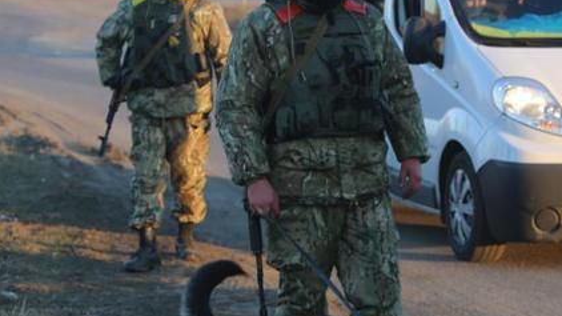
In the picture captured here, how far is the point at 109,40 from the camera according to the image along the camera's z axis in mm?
8464

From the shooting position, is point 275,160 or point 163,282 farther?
point 163,282

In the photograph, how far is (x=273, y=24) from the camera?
5117 millimetres

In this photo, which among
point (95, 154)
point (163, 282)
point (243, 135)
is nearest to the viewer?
point (243, 135)

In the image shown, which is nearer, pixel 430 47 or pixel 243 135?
pixel 243 135

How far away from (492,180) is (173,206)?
243 centimetres

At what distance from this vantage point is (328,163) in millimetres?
5127

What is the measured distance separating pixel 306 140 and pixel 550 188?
3.26 meters

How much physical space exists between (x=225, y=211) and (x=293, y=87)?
5.75 metres

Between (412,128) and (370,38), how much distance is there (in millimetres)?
386

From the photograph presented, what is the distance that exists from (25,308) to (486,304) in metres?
2.35

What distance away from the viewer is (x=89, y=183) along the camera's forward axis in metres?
11.6

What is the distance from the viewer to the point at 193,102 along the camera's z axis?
27.5 ft

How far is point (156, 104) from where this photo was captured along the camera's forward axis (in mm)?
8309

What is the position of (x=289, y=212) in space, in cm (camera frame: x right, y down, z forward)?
(3, 20, 518)

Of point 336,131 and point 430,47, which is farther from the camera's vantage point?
point 430,47

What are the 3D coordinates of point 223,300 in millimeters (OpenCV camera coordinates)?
(-301, 743, 7478)

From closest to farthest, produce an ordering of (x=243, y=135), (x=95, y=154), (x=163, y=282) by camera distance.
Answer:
(x=243, y=135) → (x=163, y=282) → (x=95, y=154)

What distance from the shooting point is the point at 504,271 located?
27.4 feet

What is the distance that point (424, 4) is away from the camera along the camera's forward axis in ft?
30.5

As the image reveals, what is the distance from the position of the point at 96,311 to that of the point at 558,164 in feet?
8.96

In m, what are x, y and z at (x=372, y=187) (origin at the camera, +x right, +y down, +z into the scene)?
(0.33, 0.11, 5.19)

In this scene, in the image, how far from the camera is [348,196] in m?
5.14
